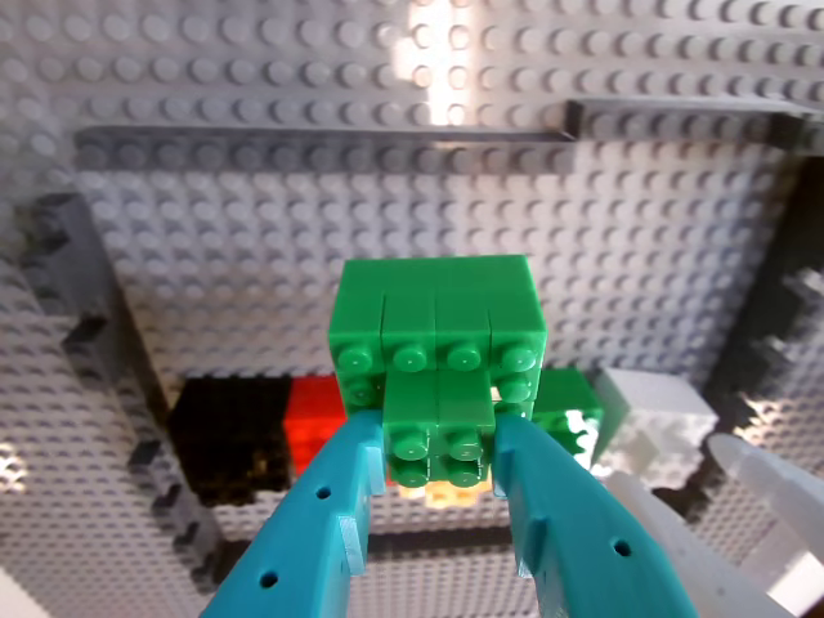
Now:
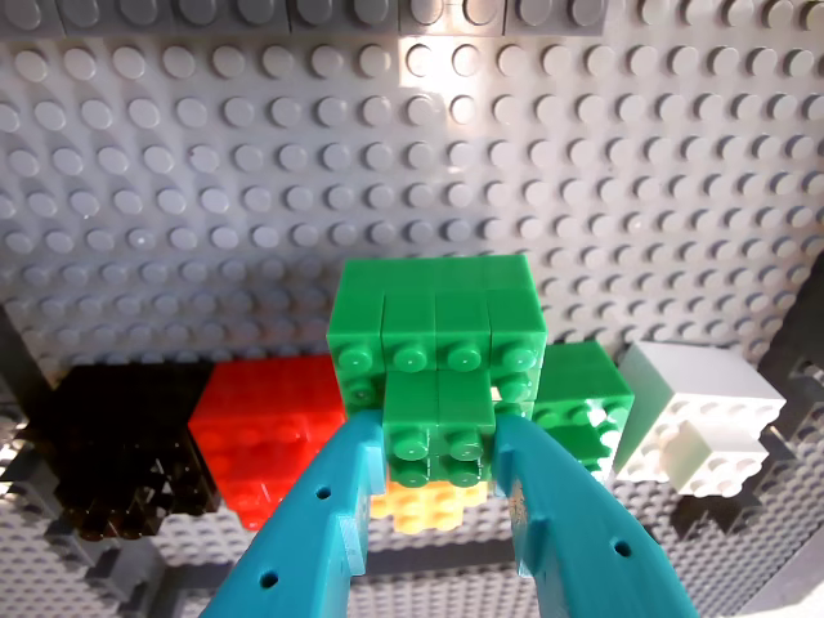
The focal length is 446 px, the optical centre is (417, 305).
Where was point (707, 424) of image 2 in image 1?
[657, 433]
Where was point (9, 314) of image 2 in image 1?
[144, 339]
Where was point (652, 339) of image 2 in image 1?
[618, 366]
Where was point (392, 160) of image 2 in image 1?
[433, 242]
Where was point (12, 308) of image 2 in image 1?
[147, 335]
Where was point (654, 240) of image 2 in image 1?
[618, 295]
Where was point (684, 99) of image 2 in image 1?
[636, 205]
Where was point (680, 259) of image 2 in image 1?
[638, 309]
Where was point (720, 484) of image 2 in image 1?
[669, 479]
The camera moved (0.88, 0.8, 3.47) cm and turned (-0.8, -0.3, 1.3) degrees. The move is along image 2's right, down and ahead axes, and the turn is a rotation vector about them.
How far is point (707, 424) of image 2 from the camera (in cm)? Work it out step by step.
In image 1: (657, 433)
Lens distortion: small
With the camera's turn undone = (657, 433) rotated by (0.8, 0.3, -1.3) degrees = (662, 421)
Parallax in x = 662 - 707 = -45 px
Pixels from centre = 662 - 417 = 245 px
Depth = (focal length · move right - pixels from centre · move ahead) / parallax = (446 · 0.88 - 245 · 3.47) / (-45) = (392.48 - 850.15) / (-45) = -457.67 / (-45) = 10.2 cm
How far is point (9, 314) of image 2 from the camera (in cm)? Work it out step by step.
In image 1: (144, 339)
Lens distortion: small
With the camera's turn undone = (144, 339) rotated by (0.8, 0.3, -1.3) degrees = (148, 339)
Parallax in x = 148 - 9 = 139 px
Pixels from centre = 148 - 417 = -269 px
Depth = (focal length · move right - pixels from centre · move ahead) / parallax = (446 · 0.88 - (-269) · 3.47) / 139 = (392.48 - (-933.43)) / 139 = 1325.91 / 139 = 9.5 cm
